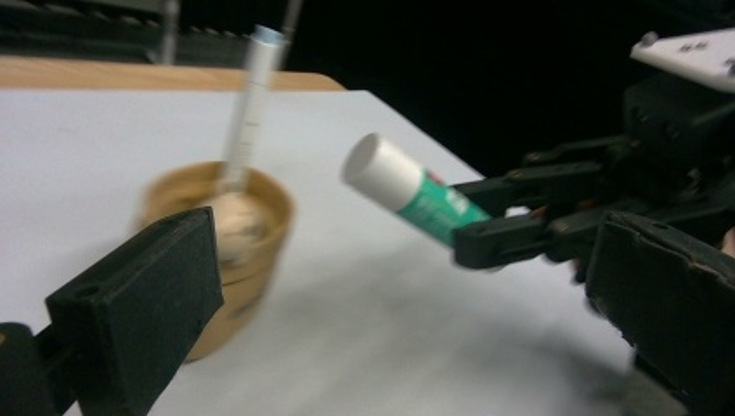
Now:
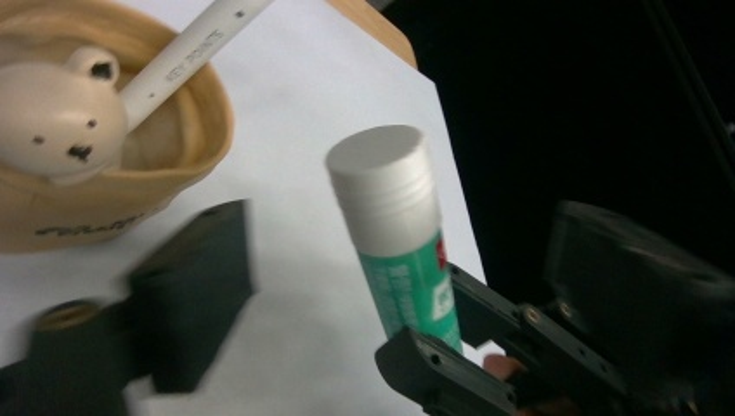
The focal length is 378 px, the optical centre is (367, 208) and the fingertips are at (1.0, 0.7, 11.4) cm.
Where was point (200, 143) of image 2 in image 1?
[272, 214]
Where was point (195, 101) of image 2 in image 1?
[252, 194]
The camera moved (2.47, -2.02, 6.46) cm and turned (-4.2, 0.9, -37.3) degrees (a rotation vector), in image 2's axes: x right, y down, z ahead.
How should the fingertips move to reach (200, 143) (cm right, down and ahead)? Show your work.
In image 1: (272, 214)
Lens distortion: small
Corrected for the turn = (272, 214) rotated by (4.2, -0.9, 37.3) degrees = (290, 127)
Parallax in x = 290 - 200 = 90 px
Pixels from centre = 290 - 367 = -77 px
Depth = (focal length * move right - pixels from centre * move ahead) / parallax = (378 * 2.47 - (-77) * 6.46) / 90 = (933.66 - (-497.42)) / 90 = 1431.08 / 90 = 15.9 cm
Right of the camera = (x - centre x) * depth / focal length = (200 - 367) * 15.9 / 378 = -7.0 cm
Down from the camera = (y - centre y) * depth / focal length = (143 - 208) * 15.9 / 378 = -2.7 cm
From the fingertips = (right, down, depth) - fingertips = (-7.0, -2.7, 15.9) - (1.0, 0.7, 11.4) = (-8.0, -3.4, 4.5) cm
Would the fingertips close on that exact spot? no
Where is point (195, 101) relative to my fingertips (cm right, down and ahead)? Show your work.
In image 1: (252, 194)
Lens distortion: small
Corrected for the turn = (252, 194) rotated by (4.2, -0.9, 37.3) degrees = (286, 98)
Parallax in x = 286 - 195 = 91 px
Pixels from centre = 286 - 367 = -81 px
Depth = (focal length * move right - pixels from centre * move ahead) / parallax = (378 * 2.47 - (-81) * 6.46) / 91 = (933.66 - (-523.26)) / 91 = 1456.92 / 91 = 16.0 cm
Right of the camera = (x - centre x) * depth / focal length = (195 - 367) * 16.0 / 378 = -7.3 cm
Down from the camera = (y - centre y) * depth / focal length = (101 - 208) * 16.0 / 378 = -4.5 cm
From the fingertips = (right, down, depth) - fingertips = (-7.3, -4.5, 16.0) - (1.0, 0.7, 11.4) = (-8.3, -5.2, 4.6) cm
Would the fingertips close on that exact spot? no
